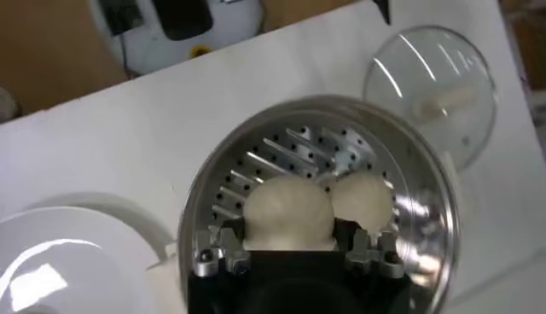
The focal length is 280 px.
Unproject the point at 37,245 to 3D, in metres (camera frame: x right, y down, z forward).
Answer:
(-0.363, 0.132, 0.421)

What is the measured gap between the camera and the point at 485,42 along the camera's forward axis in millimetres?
549

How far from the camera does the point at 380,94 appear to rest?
514mm

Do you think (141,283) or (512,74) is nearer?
(141,283)

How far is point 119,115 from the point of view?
1.445 ft

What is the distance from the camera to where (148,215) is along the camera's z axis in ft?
1.473

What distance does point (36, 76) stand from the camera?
3.572 ft

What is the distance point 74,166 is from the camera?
430 mm

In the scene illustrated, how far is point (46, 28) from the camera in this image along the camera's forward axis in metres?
1.090

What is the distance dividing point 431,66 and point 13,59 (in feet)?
4.717

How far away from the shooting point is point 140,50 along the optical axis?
991 mm

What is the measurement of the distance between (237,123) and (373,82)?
0.850 ft

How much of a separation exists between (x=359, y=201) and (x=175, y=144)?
0.304m

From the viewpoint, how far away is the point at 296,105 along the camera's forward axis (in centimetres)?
30.9

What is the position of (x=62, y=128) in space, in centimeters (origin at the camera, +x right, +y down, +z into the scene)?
(-32.9, -4.6, 42.7)

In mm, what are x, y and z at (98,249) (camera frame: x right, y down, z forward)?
(-277, 143, 433)

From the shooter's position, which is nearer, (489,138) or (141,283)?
(141,283)

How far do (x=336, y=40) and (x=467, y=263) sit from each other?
0.507 metres

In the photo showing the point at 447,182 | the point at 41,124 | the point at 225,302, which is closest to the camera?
the point at 225,302

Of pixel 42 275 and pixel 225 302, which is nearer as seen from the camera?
pixel 225 302

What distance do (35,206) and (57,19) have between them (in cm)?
104.4

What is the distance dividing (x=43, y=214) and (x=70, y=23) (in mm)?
1037

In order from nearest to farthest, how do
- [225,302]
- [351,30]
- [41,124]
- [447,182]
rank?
[225,302], [447,182], [41,124], [351,30]
